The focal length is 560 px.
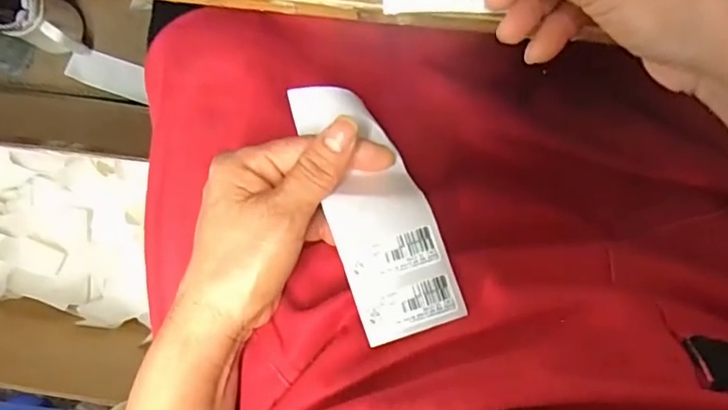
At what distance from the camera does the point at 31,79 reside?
90.0cm

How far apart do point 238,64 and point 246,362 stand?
183 millimetres

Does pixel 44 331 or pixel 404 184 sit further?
pixel 44 331

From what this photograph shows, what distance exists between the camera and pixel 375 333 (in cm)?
27.6

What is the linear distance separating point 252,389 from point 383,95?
223mm

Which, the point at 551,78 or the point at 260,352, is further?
the point at 551,78

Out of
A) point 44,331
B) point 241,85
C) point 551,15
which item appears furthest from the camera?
point 44,331

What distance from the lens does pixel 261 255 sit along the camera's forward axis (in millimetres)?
265

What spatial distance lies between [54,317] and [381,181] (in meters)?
0.985

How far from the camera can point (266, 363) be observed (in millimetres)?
307

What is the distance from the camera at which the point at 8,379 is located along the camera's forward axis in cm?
101.3

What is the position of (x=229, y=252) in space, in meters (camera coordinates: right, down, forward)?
(-0.062, 0.023, 0.263)

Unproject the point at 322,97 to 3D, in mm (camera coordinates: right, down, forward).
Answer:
(-23, -60, 323)

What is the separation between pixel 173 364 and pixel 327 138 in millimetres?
131

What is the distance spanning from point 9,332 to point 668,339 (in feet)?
3.599

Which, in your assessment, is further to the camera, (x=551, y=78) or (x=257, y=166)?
(x=551, y=78)

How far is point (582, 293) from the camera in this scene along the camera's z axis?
0.857 feet

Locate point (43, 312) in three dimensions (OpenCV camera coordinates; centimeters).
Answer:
(-59.0, 19.9, 104.4)

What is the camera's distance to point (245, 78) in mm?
365

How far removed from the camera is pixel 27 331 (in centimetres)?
102.7

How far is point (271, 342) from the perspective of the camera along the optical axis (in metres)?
0.308

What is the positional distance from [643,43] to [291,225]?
0.547 ft

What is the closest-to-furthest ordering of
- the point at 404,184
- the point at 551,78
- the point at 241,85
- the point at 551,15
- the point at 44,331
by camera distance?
the point at 551,15 → the point at 404,184 → the point at 241,85 → the point at 551,78 → the point at 44,331
